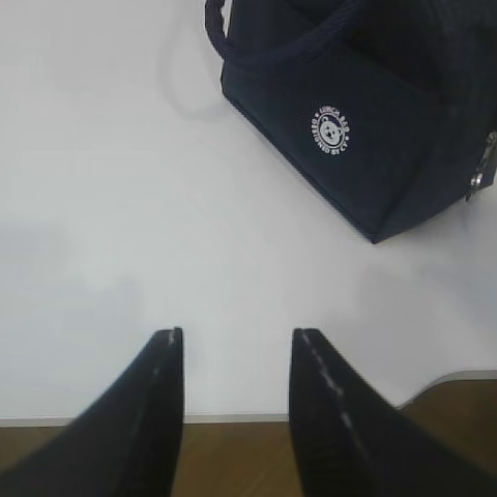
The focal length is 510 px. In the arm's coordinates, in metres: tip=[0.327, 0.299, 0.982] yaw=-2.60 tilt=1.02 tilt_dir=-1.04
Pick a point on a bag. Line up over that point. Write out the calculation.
Bag: pixel (383, 115)
Where the gripper would land: below the picture
Gap right in the picture ≈ 0.084 m
Gap up in the picture ≈ 0.184 m
Picture right, in the arm's axes = (cos(yaw), sin(yaw)) = (cos(-2.60), sin(-2.60)) = (-0.857, -0.516)
Picture up, in the arm's axes = (-sin(yaw), cos(yaw)) = (0.516, -0.857)
Move = gap right × picture right + gap up × picture up = 0.084 × (-0.857, -0.516) + 0.184 × (0.516, -0.857) = (0.023, -0.201) m
New position = tip + move = (0.327, 0.299) + (0.023, -0.201) = (0.350, 0.098) m
Distance to move = √(0.023² + (-0.201)²) = 0.202 m
Lined up already (within 0.02 m)? 0.202 ≥ 0.02, so no
